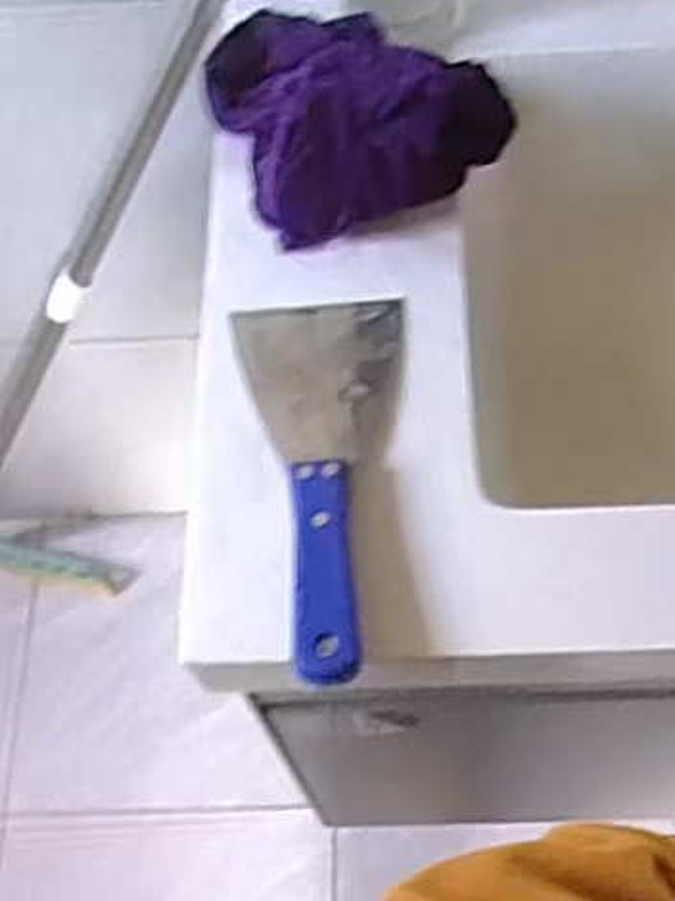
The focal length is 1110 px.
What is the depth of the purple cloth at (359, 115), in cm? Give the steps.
Edges: (211, 113), (515, 113)
Actual size ≈ 18.1 cm
Apparent size = 515 − 211 = 304 px
Depth = focal length × actual size / apparent size = 1110 × 18.1 / 304 = 66.1 cm
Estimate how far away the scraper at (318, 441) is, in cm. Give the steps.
Edges: (316, 306), (345, 683)
Actual size ≈ 19.5 cm
Apparent size = √((345 − 316)² + (683 − 306)²) = 378 px
Depth = focal length × actual size / apparent size = 1110 × 19.5 / 378 = 57.3 cm
